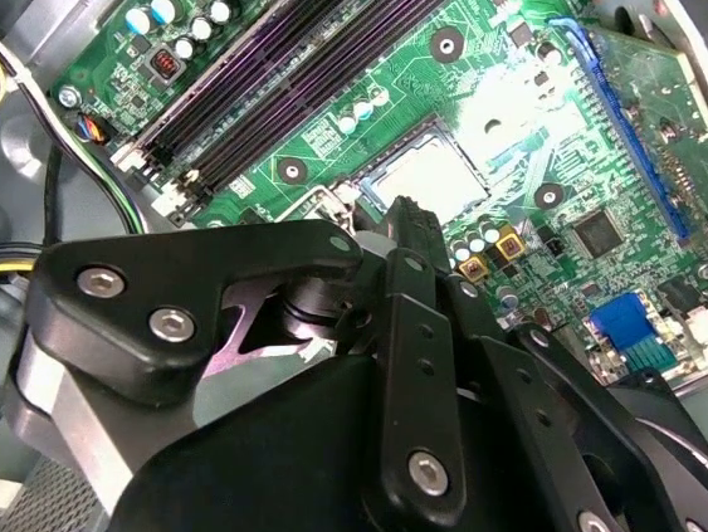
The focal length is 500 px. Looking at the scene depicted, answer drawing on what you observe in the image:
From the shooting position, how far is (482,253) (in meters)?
0.218

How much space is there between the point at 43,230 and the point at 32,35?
87 millimetres

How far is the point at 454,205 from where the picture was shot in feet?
0.660

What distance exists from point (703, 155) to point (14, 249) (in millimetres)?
219

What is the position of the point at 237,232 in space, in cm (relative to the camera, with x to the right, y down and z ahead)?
(-2.3, -0.7, 10.0)

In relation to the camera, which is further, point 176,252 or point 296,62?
point 296,62

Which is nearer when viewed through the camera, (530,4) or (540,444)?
(540,444)

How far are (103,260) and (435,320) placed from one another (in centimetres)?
5.9

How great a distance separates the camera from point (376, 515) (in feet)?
0.201

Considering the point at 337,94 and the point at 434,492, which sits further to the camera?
the point at 337,94

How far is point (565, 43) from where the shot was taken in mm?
171

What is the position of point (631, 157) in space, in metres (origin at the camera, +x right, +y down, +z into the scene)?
(0.110, -0.043, 0.191)

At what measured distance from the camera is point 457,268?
0.710 feet

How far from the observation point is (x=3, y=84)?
166 millimetres

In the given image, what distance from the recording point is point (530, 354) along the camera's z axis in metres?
0.113

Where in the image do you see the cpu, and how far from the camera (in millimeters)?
[426, 180], 196 millimeters

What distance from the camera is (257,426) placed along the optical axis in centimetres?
6.7

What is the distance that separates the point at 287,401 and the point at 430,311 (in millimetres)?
38
